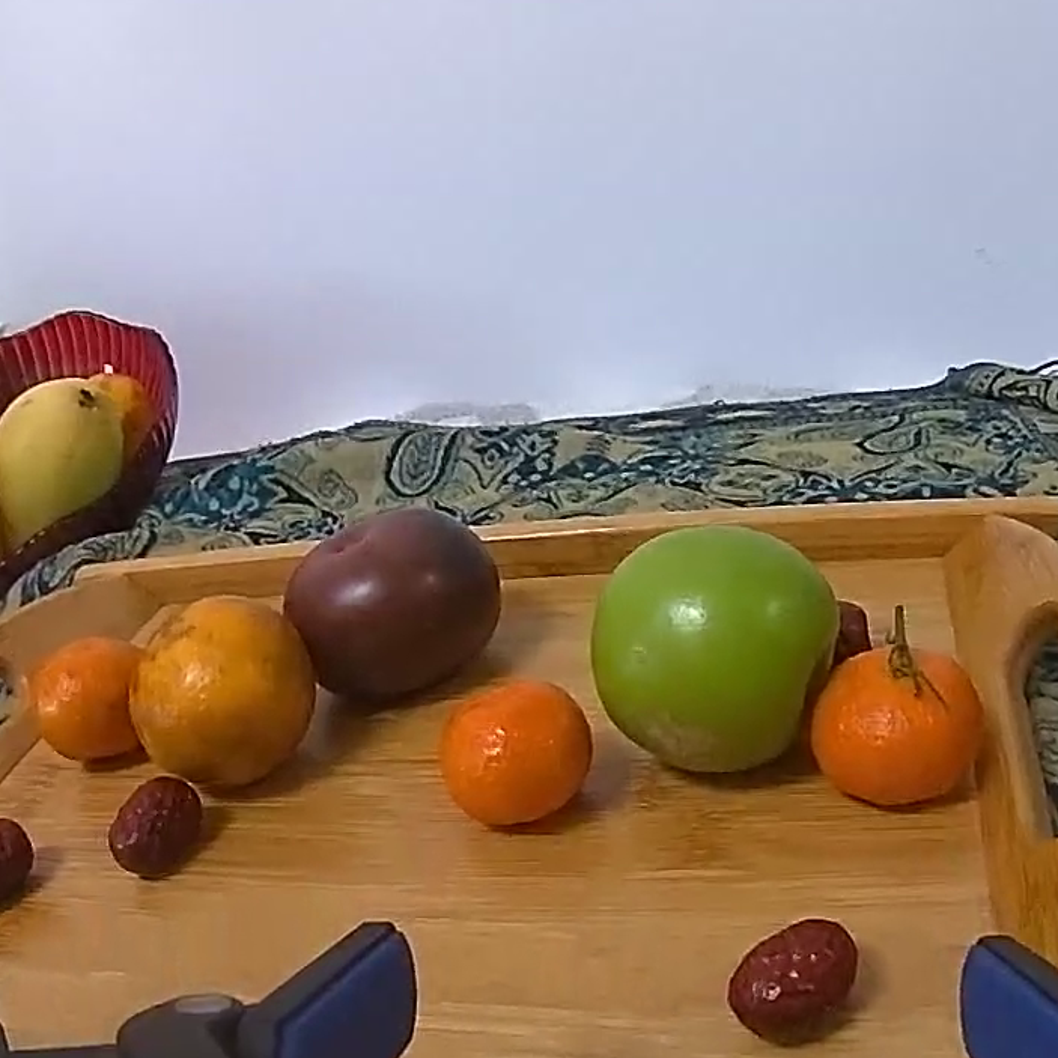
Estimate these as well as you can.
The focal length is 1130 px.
Suppose the picture is rotated 270 degrees clockwise. Is the green apple then in the top or bottom half?
top

Would shoving the green apple rightward bring it closer to the middle of the picture?
no

